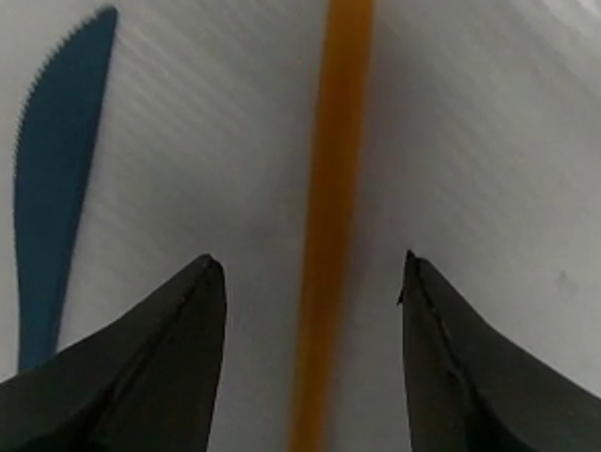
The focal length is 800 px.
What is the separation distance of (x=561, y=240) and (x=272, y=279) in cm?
5.5

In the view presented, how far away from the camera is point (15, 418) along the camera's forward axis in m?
0.077

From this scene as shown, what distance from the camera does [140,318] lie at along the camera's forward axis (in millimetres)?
112

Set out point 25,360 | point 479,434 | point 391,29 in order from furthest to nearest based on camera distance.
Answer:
point 25,360
point 391,29
point 479,434

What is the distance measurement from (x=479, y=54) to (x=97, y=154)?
7.3 cm

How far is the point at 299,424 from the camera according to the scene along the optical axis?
16.9cm

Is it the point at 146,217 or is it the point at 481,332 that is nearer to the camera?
the point at 481,332

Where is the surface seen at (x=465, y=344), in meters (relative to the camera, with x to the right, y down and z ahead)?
(0.020, 0.015, 0.099)

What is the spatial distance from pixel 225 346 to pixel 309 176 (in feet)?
0.134

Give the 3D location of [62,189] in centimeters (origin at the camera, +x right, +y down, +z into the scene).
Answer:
(-4.6, -0.7, 15.6)

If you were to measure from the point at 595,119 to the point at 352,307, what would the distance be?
2.28 inches

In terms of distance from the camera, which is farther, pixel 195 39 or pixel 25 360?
pixel 25 360

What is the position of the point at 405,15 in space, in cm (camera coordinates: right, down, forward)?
(1.8, -3.6, 13.5)

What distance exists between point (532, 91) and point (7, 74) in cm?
9.6

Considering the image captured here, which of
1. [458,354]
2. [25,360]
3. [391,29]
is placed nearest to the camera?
[458,354]

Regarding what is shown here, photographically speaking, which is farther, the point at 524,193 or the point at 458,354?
the point at 524,193

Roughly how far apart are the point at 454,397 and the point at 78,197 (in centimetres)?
9.6

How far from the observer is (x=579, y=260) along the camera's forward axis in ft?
0.485

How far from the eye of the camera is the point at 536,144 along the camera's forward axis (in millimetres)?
141

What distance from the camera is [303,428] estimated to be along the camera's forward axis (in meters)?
0.169

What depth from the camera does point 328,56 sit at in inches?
5.51

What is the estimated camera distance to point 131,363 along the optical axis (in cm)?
9.5

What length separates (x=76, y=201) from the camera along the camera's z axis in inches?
6.18
